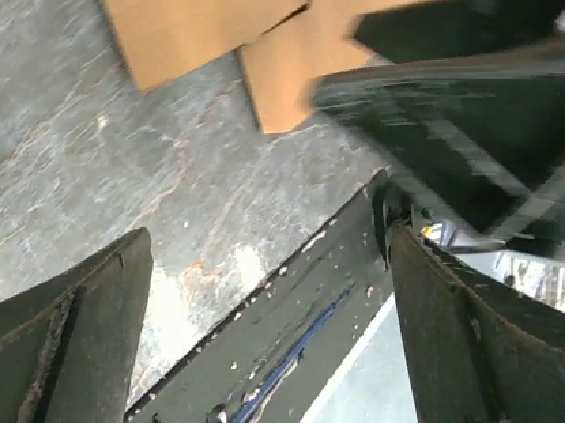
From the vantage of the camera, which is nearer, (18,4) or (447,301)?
(447,301)

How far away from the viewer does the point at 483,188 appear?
179 millimetres

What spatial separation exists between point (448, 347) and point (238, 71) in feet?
0.621

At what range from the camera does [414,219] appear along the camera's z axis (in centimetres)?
45.5

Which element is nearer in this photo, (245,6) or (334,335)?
(245,6)

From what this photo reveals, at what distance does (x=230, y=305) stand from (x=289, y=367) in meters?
0.081

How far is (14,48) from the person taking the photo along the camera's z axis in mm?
167

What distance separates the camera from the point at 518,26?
226mm

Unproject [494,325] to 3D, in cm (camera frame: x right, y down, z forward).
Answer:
(3.3, 1.8, 8.4)

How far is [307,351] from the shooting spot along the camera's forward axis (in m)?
0.357

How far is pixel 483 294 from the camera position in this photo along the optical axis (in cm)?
9.8

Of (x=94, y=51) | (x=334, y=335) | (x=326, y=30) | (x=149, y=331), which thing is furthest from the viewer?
(x=334, y=335)

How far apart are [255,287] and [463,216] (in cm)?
14.6

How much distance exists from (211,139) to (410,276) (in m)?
0.145

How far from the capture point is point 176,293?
250 millimetres

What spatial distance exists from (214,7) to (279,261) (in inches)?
5.93

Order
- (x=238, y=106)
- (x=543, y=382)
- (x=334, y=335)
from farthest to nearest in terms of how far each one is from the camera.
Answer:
(x=334, y=335)
(x=238, y=106)
(x=543, y=382)

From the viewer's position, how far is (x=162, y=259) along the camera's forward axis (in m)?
0.238

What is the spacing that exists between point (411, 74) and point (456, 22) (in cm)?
8.6

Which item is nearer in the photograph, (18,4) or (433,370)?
(433,370)

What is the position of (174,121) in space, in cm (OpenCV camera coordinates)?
(-4.7, -3.9, 22.9)

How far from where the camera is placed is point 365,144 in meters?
0.187

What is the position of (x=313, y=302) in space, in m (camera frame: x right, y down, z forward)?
(0.021, 0.060, 0.358)
